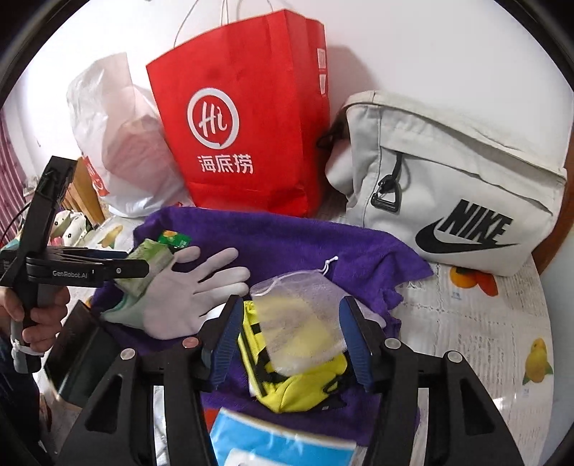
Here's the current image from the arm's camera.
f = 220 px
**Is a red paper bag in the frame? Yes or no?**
yes

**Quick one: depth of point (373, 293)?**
I'd estimate 0.189 m.

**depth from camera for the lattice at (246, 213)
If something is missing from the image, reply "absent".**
absent

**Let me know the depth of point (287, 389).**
The depth is 0.125 m.

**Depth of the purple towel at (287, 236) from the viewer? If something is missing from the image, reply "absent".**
Maybe 0.270 m.

